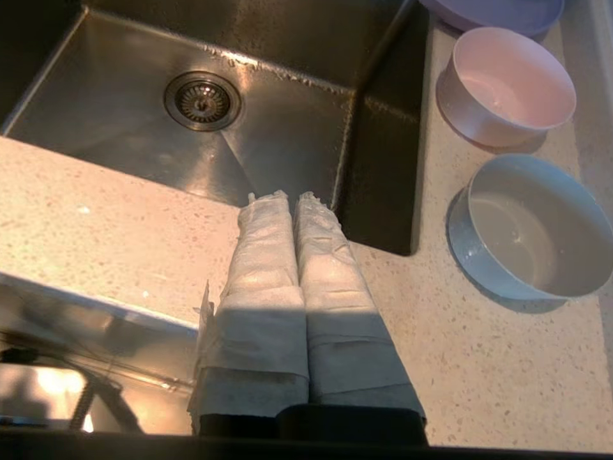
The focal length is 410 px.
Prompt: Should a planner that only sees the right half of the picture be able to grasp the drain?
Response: No.

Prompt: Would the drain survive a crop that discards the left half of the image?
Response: No.

